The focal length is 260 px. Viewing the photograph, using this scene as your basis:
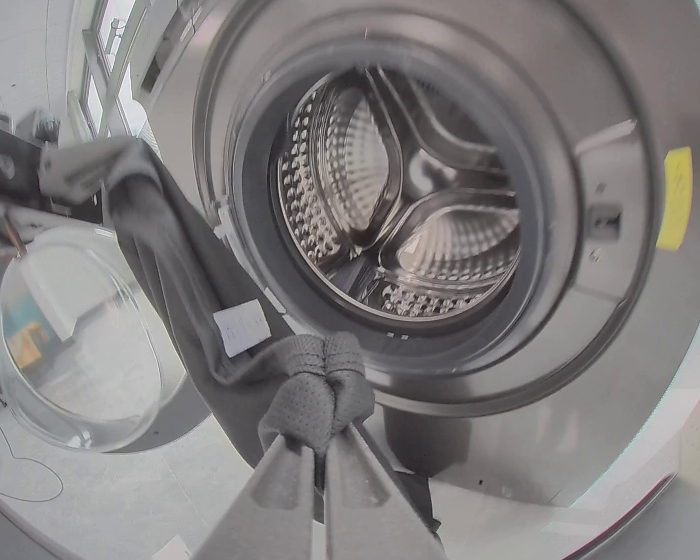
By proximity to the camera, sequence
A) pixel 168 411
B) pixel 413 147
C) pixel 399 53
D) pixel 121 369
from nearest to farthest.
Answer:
pixel 399 53
pixel 121 369
pixel 168 411
pixel 413 147

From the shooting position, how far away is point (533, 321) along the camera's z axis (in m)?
0.18

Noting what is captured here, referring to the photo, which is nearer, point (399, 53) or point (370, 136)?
point (399, 53)

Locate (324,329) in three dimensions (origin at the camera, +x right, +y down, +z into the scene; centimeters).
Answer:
(-3.4, 6.7, 34.3)

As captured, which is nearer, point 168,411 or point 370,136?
point 168,411

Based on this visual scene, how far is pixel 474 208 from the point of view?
1.418ft

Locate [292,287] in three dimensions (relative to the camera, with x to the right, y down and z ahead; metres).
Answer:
(-0.080, 0.011, 0.354)

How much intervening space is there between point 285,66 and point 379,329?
0.32 metres

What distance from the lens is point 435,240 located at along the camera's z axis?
19.56 inches

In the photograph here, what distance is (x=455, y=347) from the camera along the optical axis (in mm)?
241

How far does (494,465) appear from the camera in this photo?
286 millimetres

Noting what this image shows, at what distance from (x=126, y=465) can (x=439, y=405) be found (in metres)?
0.94

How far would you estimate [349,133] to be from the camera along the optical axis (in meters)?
0.46

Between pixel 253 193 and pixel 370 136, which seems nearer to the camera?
pixel 253 193

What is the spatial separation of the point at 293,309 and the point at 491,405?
26.6 cm

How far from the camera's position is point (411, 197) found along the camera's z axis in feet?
1.57

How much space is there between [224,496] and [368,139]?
83.7 centimetres

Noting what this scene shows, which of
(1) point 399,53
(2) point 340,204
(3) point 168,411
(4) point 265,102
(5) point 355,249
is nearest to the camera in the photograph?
(1) point 399,53

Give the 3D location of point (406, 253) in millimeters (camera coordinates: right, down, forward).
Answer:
(120, -55, 544)

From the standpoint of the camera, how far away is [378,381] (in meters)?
0.32

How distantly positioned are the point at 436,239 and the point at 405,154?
172mm

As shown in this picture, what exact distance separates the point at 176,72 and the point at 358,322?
1.329ft

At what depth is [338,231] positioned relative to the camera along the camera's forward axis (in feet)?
1.92
